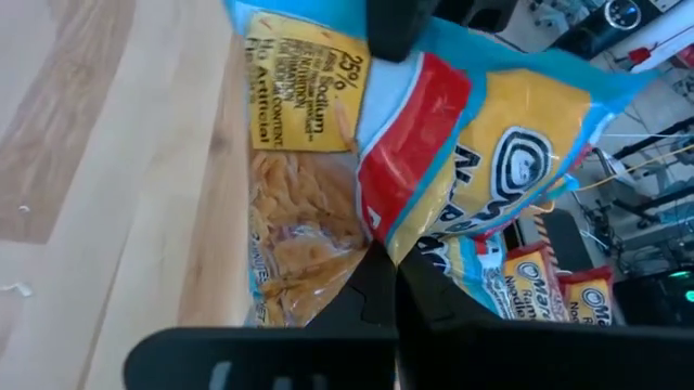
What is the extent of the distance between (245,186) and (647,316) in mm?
2871

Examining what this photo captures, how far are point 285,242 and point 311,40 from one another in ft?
0.212

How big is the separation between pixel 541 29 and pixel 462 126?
4700 millimetres

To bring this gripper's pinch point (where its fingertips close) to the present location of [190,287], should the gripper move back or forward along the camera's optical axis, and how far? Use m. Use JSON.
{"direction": "forward", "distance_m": 0.158}

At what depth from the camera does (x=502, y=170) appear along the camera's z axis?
0.110 metres

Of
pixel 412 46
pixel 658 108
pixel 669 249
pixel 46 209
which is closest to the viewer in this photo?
pixel 412 46

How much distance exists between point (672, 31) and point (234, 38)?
5.581 m

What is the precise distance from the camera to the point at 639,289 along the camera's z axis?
7.614 feet

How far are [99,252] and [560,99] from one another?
0.288 metres

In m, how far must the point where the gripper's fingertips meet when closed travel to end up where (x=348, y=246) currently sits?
0.012

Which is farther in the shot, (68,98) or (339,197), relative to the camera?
(68,98)

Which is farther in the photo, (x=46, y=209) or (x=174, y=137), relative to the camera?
(x=174, y=137)

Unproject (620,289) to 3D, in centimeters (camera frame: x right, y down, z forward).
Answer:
(186.0, 63.9, 239.6)

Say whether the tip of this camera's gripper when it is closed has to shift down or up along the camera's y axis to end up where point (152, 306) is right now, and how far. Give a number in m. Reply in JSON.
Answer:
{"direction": "down", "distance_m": 0.059}

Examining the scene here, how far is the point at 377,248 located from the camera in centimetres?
9.7

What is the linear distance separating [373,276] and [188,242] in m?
0.243

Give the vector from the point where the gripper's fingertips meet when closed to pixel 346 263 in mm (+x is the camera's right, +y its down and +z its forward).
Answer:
(-12, 3, 2)

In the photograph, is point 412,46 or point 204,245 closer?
point 412,46

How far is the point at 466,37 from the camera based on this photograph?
107mm

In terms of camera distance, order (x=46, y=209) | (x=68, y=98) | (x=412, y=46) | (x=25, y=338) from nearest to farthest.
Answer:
(x=412, y=46), (x=25, y=338), (x=46, y=209), (x=68, y=98)

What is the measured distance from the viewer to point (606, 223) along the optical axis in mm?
2688

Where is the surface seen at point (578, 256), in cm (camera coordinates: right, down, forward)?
(145.0, 37.7, 222.0)

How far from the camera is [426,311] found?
0.066 meters

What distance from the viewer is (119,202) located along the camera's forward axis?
26.7cm

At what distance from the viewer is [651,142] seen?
3.119 metres

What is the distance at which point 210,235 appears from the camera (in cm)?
29.3

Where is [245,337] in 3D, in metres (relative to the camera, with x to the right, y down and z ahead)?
(-0.010, 0.014, 0.035)
